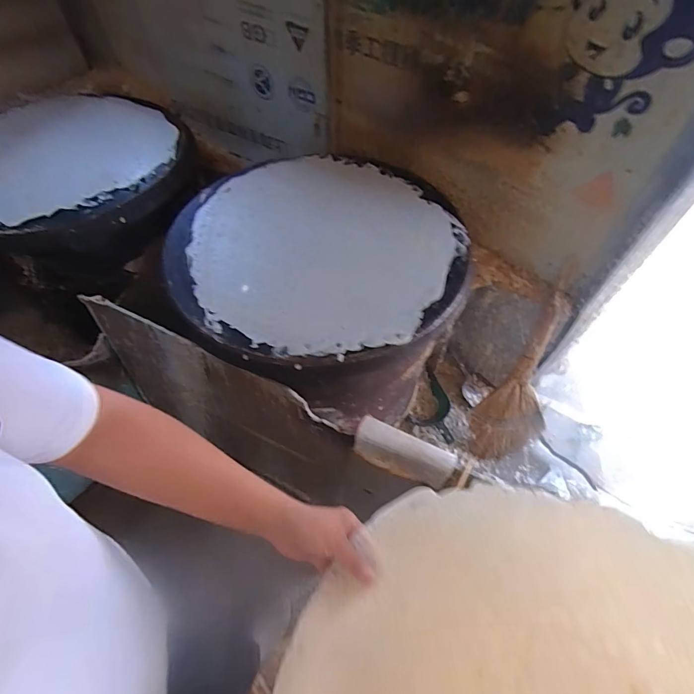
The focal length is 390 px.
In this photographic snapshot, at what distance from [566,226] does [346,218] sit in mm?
524

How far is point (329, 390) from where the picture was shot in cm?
74.8

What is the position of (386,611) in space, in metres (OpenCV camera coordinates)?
(0.039, 0.261, 0.388)

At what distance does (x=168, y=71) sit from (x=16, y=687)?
150.8 cm

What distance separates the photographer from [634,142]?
29.31 inches

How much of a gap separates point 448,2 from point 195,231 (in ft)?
2.089

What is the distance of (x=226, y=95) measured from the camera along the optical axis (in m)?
1.160

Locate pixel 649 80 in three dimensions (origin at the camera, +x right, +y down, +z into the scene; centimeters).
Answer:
(51.5, -45.4, 67.1)

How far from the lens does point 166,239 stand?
2.616ft

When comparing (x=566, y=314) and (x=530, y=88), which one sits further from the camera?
(x=566, y=314)

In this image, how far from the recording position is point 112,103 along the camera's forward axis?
0.985 meters

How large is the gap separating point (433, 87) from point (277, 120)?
0.486 meters

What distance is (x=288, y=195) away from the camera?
0.857 metres

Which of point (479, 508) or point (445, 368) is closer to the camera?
point (479, 508)

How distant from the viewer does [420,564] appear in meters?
0.411

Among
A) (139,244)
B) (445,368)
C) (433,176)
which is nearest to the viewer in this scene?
(139,244)

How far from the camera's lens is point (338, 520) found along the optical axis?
1.408ft

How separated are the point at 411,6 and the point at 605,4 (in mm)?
326

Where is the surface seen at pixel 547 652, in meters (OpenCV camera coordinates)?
(0.184, 0.280, 0.361)

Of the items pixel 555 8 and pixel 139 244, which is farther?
pixel 139 244

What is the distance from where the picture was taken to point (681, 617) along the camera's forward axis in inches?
13.96

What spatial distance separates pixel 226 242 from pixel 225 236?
0.063ft

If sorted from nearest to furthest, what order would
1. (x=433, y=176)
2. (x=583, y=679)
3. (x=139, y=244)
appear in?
(x=583, y=679) → (x=139, y=244) → (x=433, y=176)
